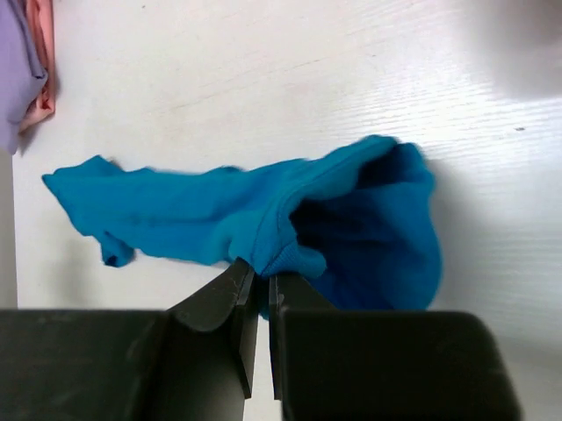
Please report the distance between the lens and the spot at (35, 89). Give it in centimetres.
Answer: About 57.6 centimetres.
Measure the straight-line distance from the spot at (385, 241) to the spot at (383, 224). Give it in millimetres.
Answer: About 11 millimetres.
